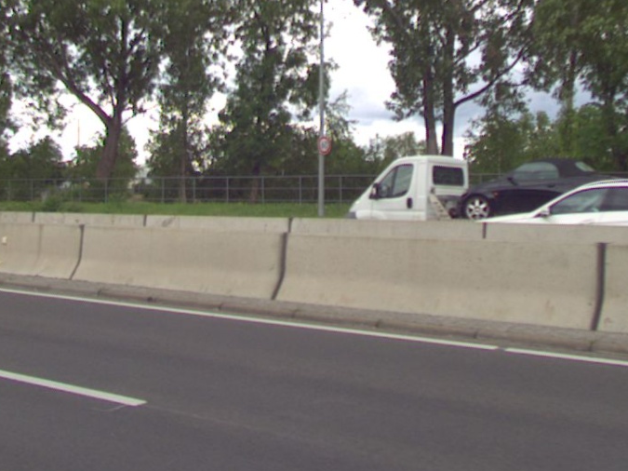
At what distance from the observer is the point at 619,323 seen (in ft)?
26.9

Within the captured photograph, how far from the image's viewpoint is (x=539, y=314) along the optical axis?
28.2 ft

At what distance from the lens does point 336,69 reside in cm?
4279

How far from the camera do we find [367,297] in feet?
31.7

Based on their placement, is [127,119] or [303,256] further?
[127,119]

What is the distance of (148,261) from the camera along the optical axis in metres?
11.7

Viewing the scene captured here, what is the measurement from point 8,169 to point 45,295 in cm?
5421

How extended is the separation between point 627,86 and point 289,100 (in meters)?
14.2

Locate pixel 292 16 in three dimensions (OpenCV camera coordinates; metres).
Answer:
(-0.91, -8.73, 37.53)

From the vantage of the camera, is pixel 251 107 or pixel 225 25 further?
pixel 225 25

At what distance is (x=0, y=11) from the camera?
4445 centimetres

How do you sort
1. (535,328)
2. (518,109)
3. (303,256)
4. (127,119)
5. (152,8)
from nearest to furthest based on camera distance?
(535,328) < (303,256) < (518,109) < (152,8) < (127,119)

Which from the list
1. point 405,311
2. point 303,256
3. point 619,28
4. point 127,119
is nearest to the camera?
point 405,311

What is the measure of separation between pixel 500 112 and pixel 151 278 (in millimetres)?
31273

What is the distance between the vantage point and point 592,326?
326 inches

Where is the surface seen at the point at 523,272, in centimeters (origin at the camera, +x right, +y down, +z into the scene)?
(190, 32, 879)

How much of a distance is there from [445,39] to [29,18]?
2217 cm

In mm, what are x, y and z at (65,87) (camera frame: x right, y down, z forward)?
(-13305, -7633, 48227)

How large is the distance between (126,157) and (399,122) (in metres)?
24.1

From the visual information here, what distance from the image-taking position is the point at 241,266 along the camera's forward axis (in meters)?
10.8

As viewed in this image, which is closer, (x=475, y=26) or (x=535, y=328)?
(x=535, y=328)

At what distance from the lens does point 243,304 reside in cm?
1009

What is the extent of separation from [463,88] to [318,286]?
27381mm
